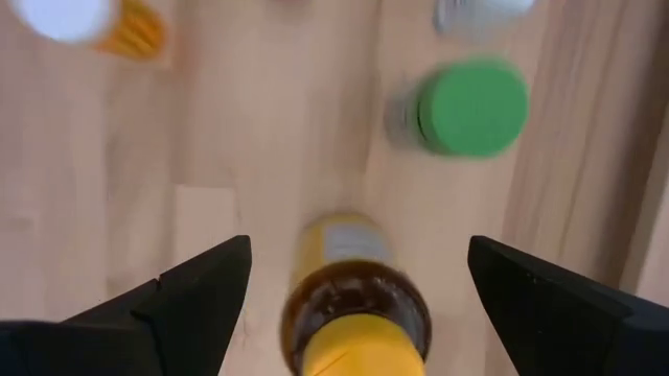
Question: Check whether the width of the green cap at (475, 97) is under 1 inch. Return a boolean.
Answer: False

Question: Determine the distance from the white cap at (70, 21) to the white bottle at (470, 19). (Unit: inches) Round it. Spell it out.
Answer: Nine inches.

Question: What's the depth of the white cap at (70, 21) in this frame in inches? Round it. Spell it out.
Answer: Six inches.

